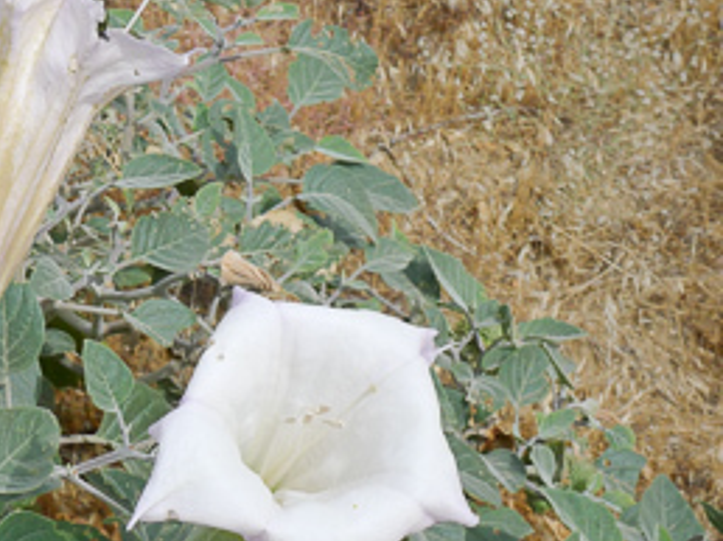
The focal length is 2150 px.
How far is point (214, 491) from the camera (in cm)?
66.0
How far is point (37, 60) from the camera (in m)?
0.696
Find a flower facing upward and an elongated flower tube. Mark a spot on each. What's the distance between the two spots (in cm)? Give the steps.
Flower facing upward: at (309, 441), depth ~ 74.5 cm
Elongated flower tube: at (21, 166), depth ~ 70.4 cm
Gap across the image ~ 13.4 cm
Depth gap = 74.5 - 70.4 = 4.1 cm
Total distance = sqrt(gap across the image**2 + depth gap**2) = sqrt(13.4**2 + 4.1**2) = 14.0 cm
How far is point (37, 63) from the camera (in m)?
0.697
